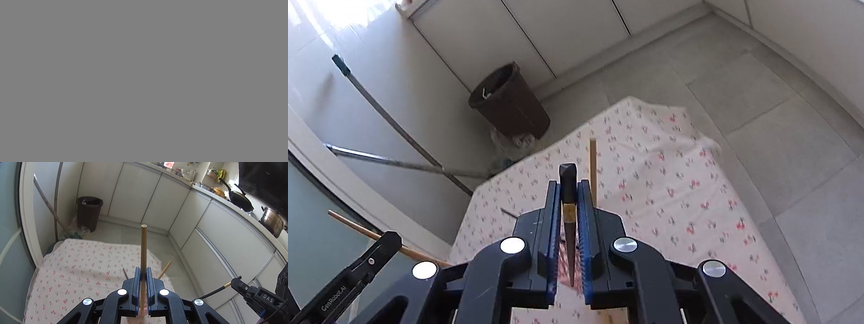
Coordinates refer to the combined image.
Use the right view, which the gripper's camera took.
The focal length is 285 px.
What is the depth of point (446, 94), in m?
1.171
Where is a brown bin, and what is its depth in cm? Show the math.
Pixel: (512, 104)
Edges: (488, 122), (534, 94)
Span in pixels = √((534 - 488)² + (122 - 94)²) = 54 px
Real span ≈ 22.6 cm
Distance from the camera = focal length × real span / span in pixels = 285 × 22.6 / 54 = 119.3 cm
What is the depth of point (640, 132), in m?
0.558
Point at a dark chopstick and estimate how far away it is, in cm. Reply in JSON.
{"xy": [568, 185], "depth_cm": 12.3}
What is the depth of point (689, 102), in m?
0.916
